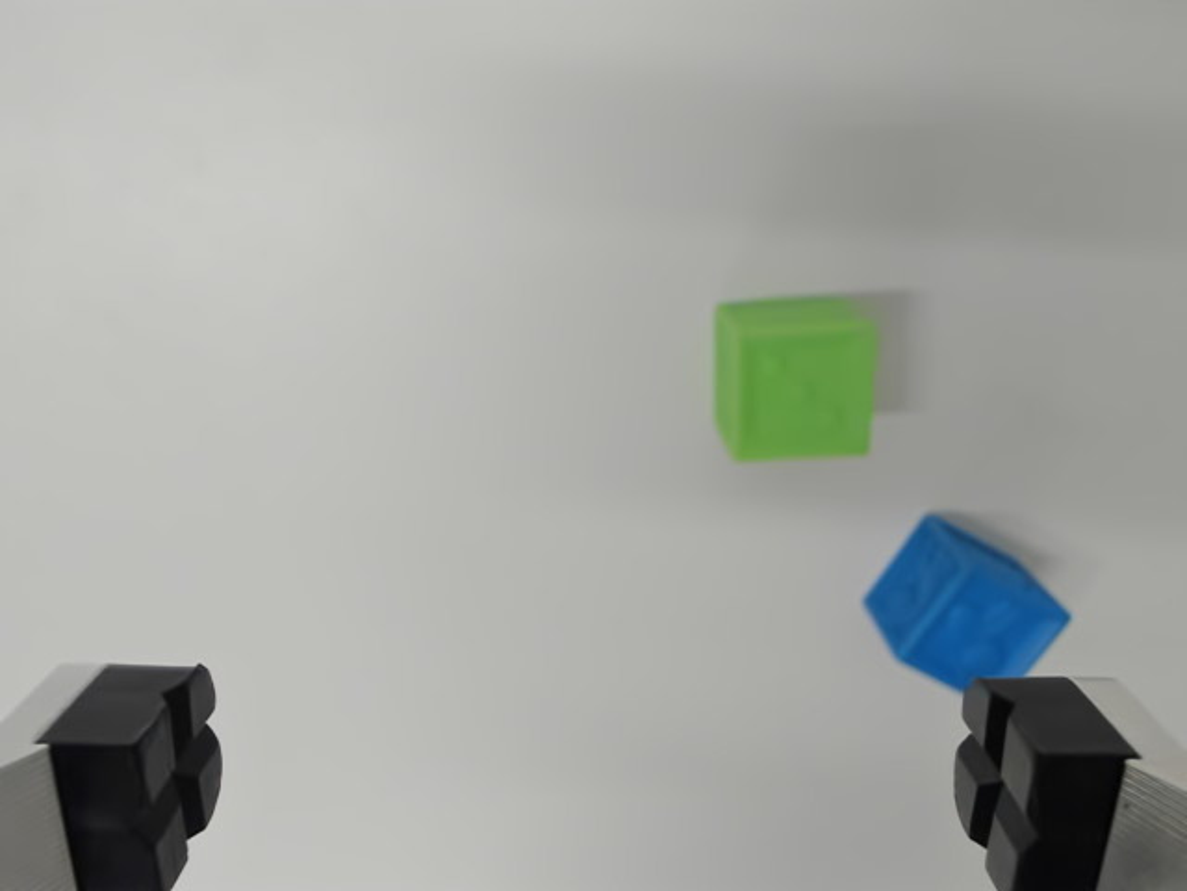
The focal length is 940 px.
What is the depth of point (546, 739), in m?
0.48
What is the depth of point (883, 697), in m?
0.48
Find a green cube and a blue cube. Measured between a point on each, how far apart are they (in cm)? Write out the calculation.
Green cube: at (796, 379), depth ≈ 37.0 cm
Blue cube: at (965, 604), depth ≈ 40.5 cm
Gap across the image ≈ 12.3 cm
Depth gap = 40.5 - 37.0 = 3.5 cm
Total distance = √(gap across the image² + depth gap²) = √(12.3² + 3.5²) = 12.8 cm
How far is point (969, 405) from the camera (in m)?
0.43
